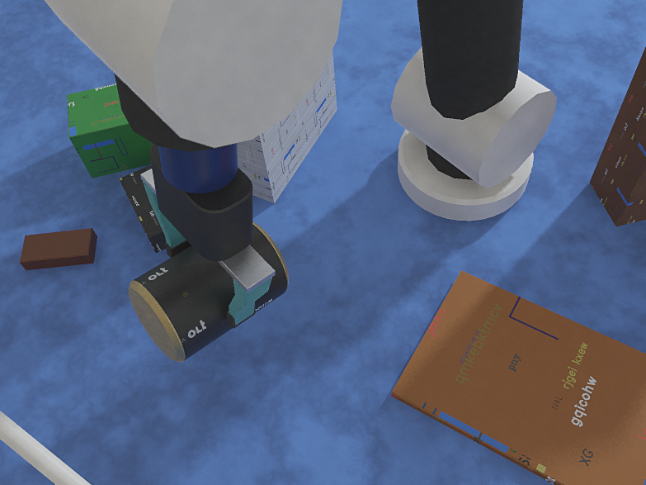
The z-distance from the camera to the block at x=58, y=249 is 698mm.
The z-distance from the camera to the can at x=196, y=297 is 503mm.
The z-distance from the camera to point x=601, y=458 is 553mm.
